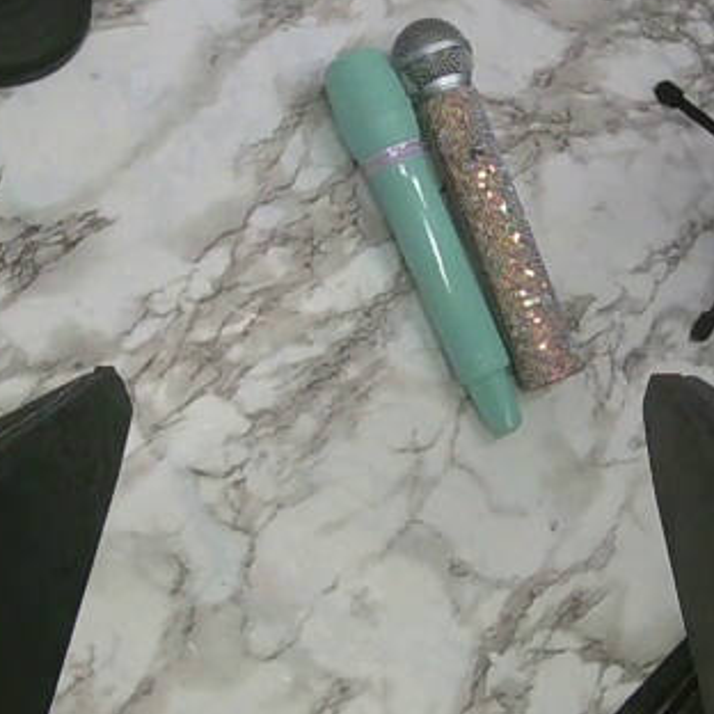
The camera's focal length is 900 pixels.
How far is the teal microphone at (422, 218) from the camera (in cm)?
51.4
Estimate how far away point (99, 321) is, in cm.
44.0
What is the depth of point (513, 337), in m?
0.53
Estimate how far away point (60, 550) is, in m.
0.12
